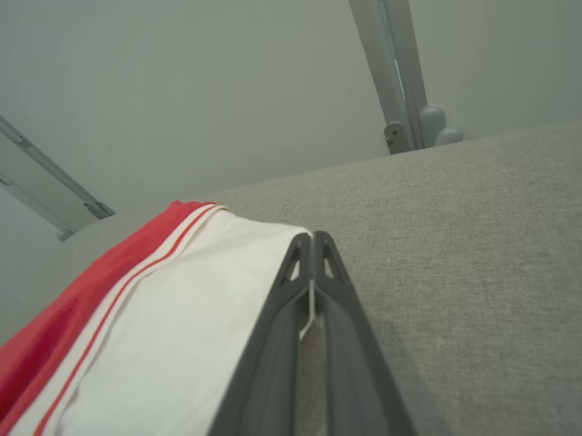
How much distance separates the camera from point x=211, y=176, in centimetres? Approximately 71.1 cm.
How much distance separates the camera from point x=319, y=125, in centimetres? Approximately 53.8 cm.
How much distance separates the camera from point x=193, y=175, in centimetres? Approximately 72.1 cm.
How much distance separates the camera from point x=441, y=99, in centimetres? Approximately 44.5 cm.
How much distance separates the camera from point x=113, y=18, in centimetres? Approximately 48.1 cm.
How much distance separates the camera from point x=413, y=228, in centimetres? Approximately 15.9 cm.
